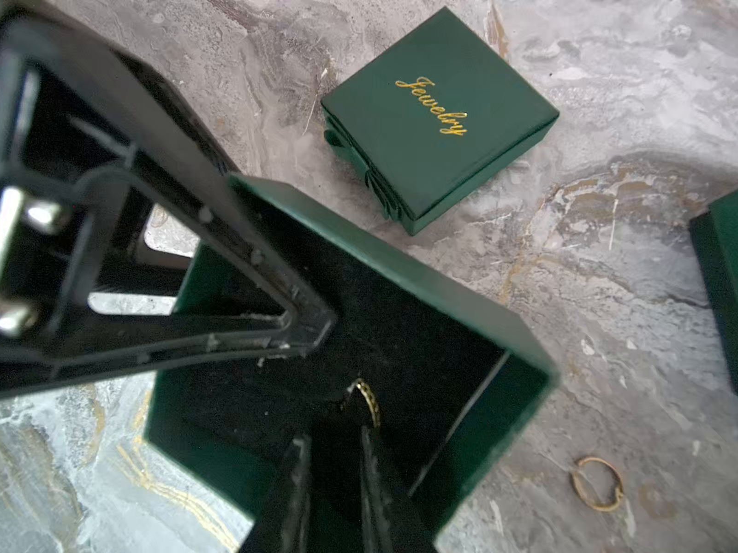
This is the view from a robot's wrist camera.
As the crow flies, the surface at column 166, row 476 to the surface at column 649, row 69 is 353 millimetres.
The direct distance between the surface at column 465, row 66 and the surface at column 473, row 209 works out to 69 millimetres.
The distance between the lens and the surface at column 473, row 209 is 185 millimetres.
The surface at column 649, row 69 is more remote from the camera than the surface at column 465, row 66 by 32 millimetres.
The distance from the camera to the surface at column 123, row 434 comes out to 169 millimetres.
